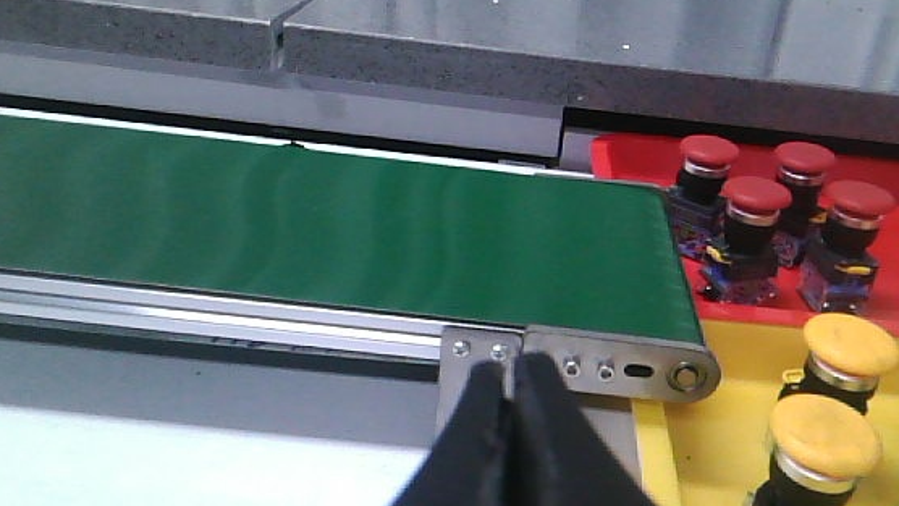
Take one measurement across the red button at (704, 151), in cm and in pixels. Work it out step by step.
Physical size ≈ 3.5 cm
Opposite edges: (681, 151), (738, 151)
Size in the image = 738 - 681 = 57 px
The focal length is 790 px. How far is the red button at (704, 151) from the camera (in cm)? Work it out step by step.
Depth = focal length · physical size / size in the image = 790 · 3.5 / 57 = 48.5 cm
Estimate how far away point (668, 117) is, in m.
0.608
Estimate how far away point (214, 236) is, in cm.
36.4
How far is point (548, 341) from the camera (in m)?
0.323
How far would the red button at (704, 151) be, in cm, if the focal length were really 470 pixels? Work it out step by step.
Depth = focal length · physical size / size in the image = 470 · 3.5 / 57 = 28.9 cm
